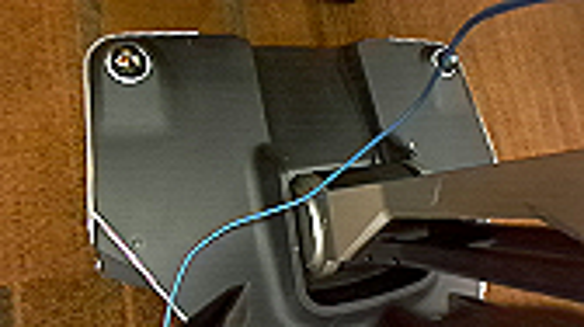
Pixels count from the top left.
- Who is nearer to the camera, the spot at pixel (255,311) or the spot at pixel (540,266)?
(A) the spot at pixel (255,311) (B) the spot at pixel (540,266)
- B
- Can you estimate how far the spot at pixel (474,224) is from the spot at pixel (540,266)?
(A) 248 mm (B) 115 mm
- B
- How far is the spot at pixel (255,311) to the spot at pixel (578,19)?
(A) 1606 mm (B) 1146 mm
- A
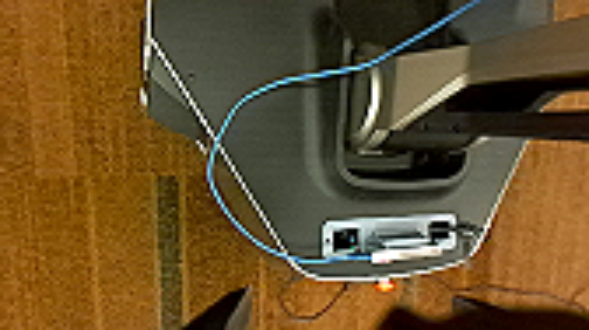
- Who is nearer to the camera, the spot at pixel (471,131) or the spot at pixel (156,215)?
(A) the spot at pixel (156,215) (B) the spot at pixel (471,131)
- B
- Can you estimate how far the spot at pixel (296,279) is from the spot at pixel (156,215)?
(A) 817 mm (B) 239 mm (C) 360 mm (D) 542 mm
- C
- How far is the spot at pixel (299,156) to the spot at pixel (471,131)?
(A) 188 mm (B) 108 mm (C) 62 mm (D) 36 mm
- A
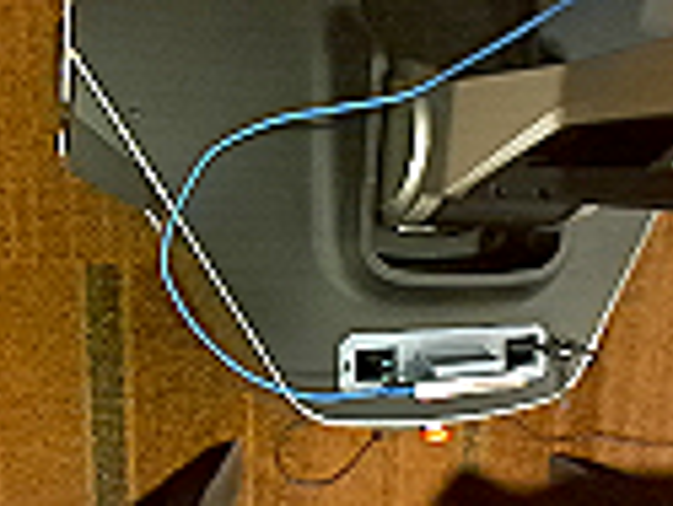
- Who is nearer to the camera, the spot at pixel (34,384) or the spot at pixel (336,158)?
(A) the spot at pixel (34,384) (B) the spot at pixel (336,158)
- B
- Can you estimate how far the spot at pixel (255,142) is from the spot at pixel (78,142)?
(A) 95 mm (B) 149 mm (C) 60 mm (D) 39 mm
- B
- How far is the spot at pixel (309,320) to the spot at pixel (72,99)?
(A) 457 mm (B) 242 mm
- B
